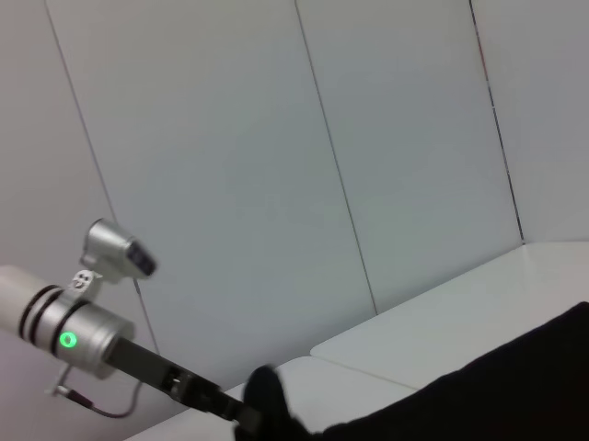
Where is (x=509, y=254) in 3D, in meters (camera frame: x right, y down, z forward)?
(0.431, 0.068, 1.155)

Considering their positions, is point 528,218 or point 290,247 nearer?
point 290,247

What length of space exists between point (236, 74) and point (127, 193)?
0.26 metres

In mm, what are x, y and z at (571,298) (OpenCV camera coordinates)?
(403, 113, 835)

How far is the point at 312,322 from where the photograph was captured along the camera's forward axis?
0.99m

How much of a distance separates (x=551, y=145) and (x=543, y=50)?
6.95 inches

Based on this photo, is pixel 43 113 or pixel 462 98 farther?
pixel 462 98

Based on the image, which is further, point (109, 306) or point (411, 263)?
point (411, 263)

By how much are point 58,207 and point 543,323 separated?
0.69 m

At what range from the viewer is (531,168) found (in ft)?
3.68

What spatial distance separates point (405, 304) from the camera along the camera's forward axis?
102.6 cm

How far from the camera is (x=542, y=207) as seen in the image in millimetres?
1133

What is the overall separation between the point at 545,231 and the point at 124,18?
2.895 feet

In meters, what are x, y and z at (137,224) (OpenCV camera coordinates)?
(-0.248, 0.004, 0.854)

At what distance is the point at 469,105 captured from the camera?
1.12m

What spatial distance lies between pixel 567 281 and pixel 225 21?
69.3cm

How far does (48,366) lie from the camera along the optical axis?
0.80 metres

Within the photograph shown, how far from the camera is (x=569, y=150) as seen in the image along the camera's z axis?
104.6cm

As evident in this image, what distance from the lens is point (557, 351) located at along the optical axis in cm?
66.2

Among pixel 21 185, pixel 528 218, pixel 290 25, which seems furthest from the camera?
pixel 528 218

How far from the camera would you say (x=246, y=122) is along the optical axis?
36.45 inches

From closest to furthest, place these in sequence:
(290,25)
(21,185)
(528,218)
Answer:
(21,185) → (290,25) → (528,218)

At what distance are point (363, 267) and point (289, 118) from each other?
1.007 feet
